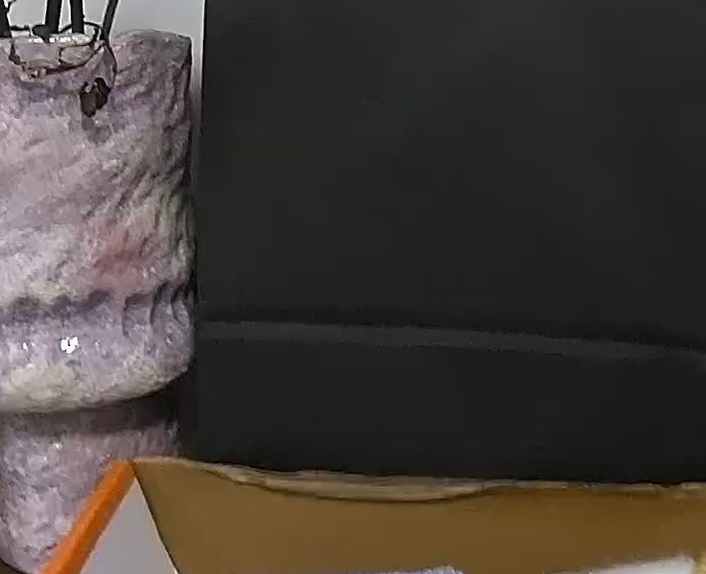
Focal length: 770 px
Q: depth from camera for the spot at pixel (234, 547)
(1) 0.305 m (2) 0.464 m (3) 0.704 m (4) 0.201 m
A: (1)
Q: Camera distance of the spot at pixel (518, 56)?
(1) 0.275 m (2) 0.177 m
A: (1)
Q: distance camera the spot at pixel (267, 193)
(1) 0.288 m (2) 0.473 m (3) 1.280 m (4) 0.778 m
A: (1)
Q: Camera-to-spot at pixel (301, 48) range?
(1) 0.055 m (2) 0.161 m (3) 0.094 m (4) 0.276 m
A: (4)
Q: Estimate the camera's range to the spot at pixel (633, 545).
(1) 0.421 m (2) 0.299 m
A: (2)
